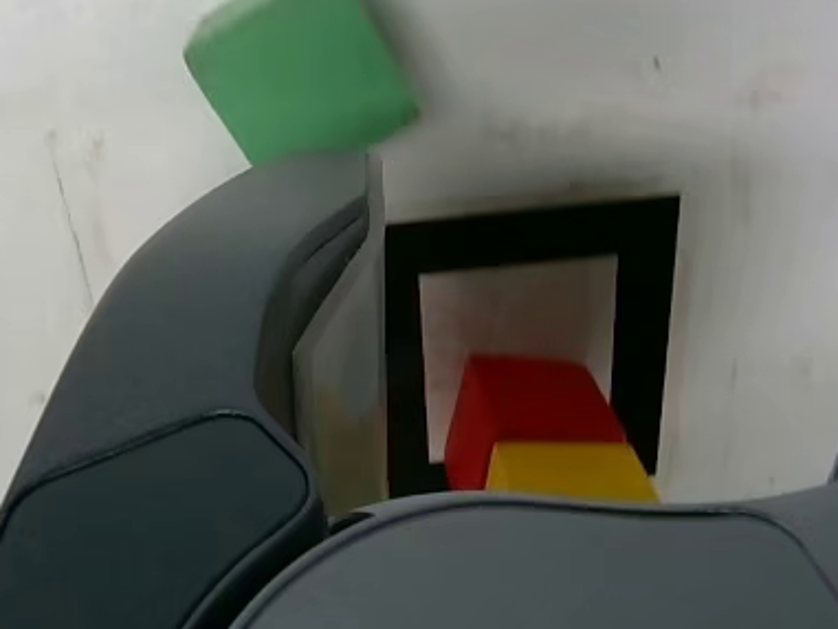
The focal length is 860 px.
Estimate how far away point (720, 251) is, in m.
0.264
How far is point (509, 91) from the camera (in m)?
0.237
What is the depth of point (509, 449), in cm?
23.0
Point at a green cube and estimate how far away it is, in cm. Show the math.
Position in the image: (293, 62)
Edge pixels: (220, 118), (376, 28)
Apparent size = √((376 - 220)² + (118 - 28)²) = 180 px
Actual size ≈ 4.0 cm
Depth = focal length × actual size / apparent size = 860 × 4.0 / 180 = 19.1 cm
